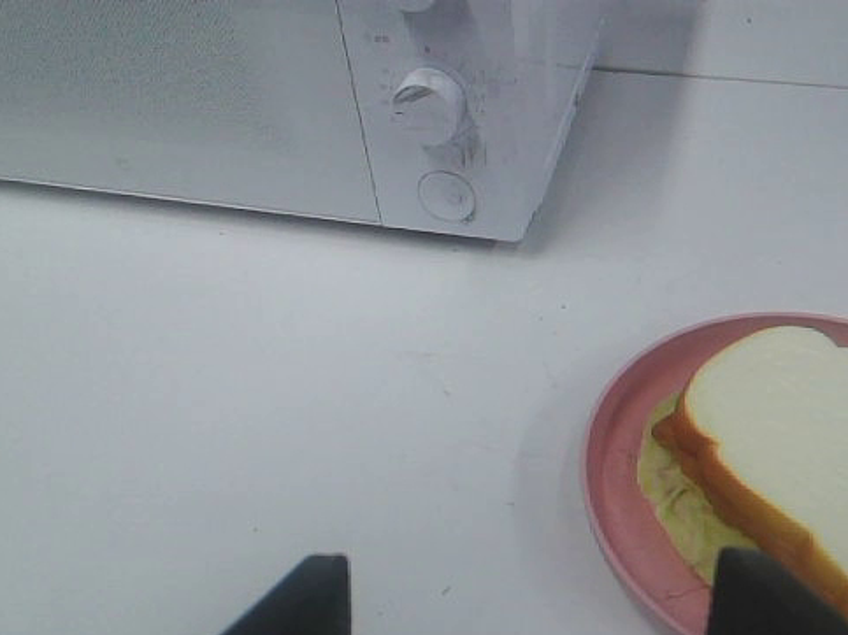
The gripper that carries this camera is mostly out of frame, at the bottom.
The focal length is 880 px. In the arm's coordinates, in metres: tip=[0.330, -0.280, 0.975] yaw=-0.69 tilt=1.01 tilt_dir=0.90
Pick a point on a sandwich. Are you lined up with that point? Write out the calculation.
Sandwich: pixel (840, 465)
Going straight down, the gripper lands: below the picture
Error right in the picture ≈ 0.132 m
Error up in the picture ≈ 0.151 m
Picture right, in the arm's axes = (cos(yaw), sin(yaw)) = (cos(-0.69), sin(-0.69)) = (0.771, -0.637)
Picture up, in the arm's axes = (-sin(yaw), cos(yaw)) = (0.637, 0.771)
Move = error right × picture right + error up × picture up = 0.132 × (0.771, -0.637) + 0.151 × (0.637, 0.771) = (0.198, 0.032) m
Goal = tip + move = (0.330, -0.280) + (0.198, 0.032) = (0.528, -0.248) m
Length of the move = √(0.198² + 0.032²) = 0.201 m
Lined up (within 0.02 m)? 0.201 ≥ 0.02, so no
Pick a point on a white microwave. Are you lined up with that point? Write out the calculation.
White microwave: pixel (283, 97)
Going straight down, the gripper lands: below the picture
Error right in the picture ≈ -0.136 m
Error up in the picture ≈ 0.387 m
Picture right, in the arm's axes = (cos(yaw), sin(yaw)) = (cos(-0.69), sin(-0.69)) = (0.771, -0.637)
Picture up, in the arm's axes = (-sin(yaw), cos(yaw)) = (0.637, 0.771)
Move = error right × picture right + error up × picture up = -0.136 × (0.771, -0.637) + 0.387 × (0.637, 0.771) = (0.142, 0.385) m
Goal = tip + move = (0.330, -0.280) + (0.142, 0.385) = (0.472, 0.105) m
Length of the move = √(0.142² + 0.385²) = 0.410 m
Lined up (within 0.02 m)? 0.410 ≥ 0.02, so no
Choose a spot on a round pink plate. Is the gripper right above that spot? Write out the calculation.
Round pink plate: pixel (620, 500)
Going straight down, the gripper lands: below the picture
Error right in the picture ≈ 0.043 m
Error up in the picture ≈ 0.159 m
Picture right, in the arm's axes = (cos(yaw), sin(yaw)) = (cos(-0.69), sin(-0.69)) = (0.771, -0.637)
Picture up, in the arm's axes = (-sin(yaw), cos(yaw)) = (0.637, 0.771)
Move = error right × picture right + error up × picture up = 0.043 × (0.771, -0.637) + 0.159 × (0.637, 0.771) = (0.134, 0.095) m
Goal = tip + move = (0.330, -0.280) + (0.134, 0.095) = (0.464, -0.185) m
Length of the move = √(0.134² + 0.095²) = 0.164 m
Lined up (within 0.02 m)? 0.164 ≥ 0.02, so no
